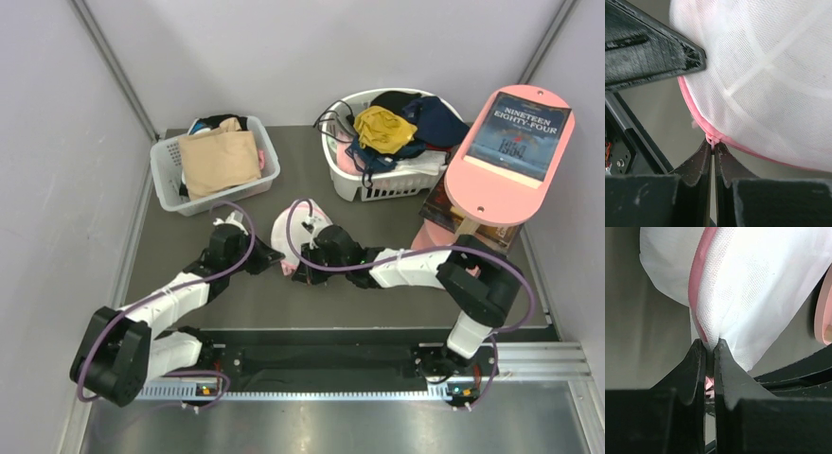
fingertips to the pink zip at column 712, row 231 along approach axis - 1.4 centimetres.
